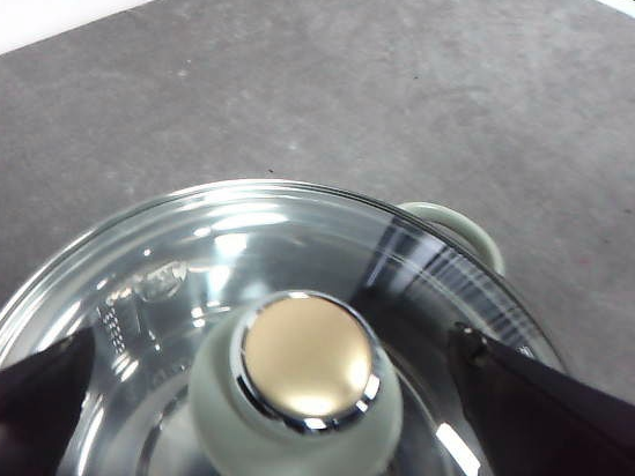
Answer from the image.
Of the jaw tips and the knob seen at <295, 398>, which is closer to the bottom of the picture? The knob seen at <295, 398>
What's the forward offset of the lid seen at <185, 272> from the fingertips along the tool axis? About 12.8 centimetres
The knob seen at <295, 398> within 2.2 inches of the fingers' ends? Yes
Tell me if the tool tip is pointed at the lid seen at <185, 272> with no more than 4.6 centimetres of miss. No
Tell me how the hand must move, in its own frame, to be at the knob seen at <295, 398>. 0.6 centimetres right, then 2.6 centimetres down, then 1.2 centimetres forward
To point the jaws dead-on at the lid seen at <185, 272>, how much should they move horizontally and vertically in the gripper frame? 4.4 centimetres left, then 3.8 centimetres down
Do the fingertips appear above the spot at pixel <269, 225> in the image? No
